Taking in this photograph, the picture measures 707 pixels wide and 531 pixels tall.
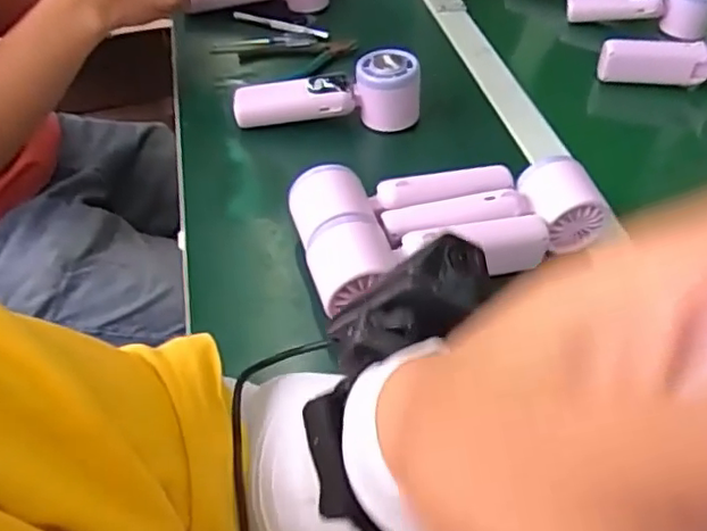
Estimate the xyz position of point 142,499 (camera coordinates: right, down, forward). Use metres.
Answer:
(-0.069, 0.077, 0.229)

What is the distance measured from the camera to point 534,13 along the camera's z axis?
0.899 metres

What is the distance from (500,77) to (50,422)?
0.674 meters

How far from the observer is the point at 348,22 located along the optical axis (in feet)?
2.721

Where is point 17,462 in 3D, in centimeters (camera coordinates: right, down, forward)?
(-9.7, 5.6, 20.1)

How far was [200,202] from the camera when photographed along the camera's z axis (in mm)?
570

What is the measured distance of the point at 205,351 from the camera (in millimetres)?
288

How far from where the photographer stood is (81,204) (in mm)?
784

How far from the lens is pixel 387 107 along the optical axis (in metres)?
0.617

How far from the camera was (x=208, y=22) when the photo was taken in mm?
790

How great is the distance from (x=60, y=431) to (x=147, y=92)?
1218mm

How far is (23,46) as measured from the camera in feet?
1.992

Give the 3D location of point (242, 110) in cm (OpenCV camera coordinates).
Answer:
(-9.9, -14.1, 61.5)

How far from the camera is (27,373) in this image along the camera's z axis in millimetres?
217

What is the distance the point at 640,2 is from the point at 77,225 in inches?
27.32
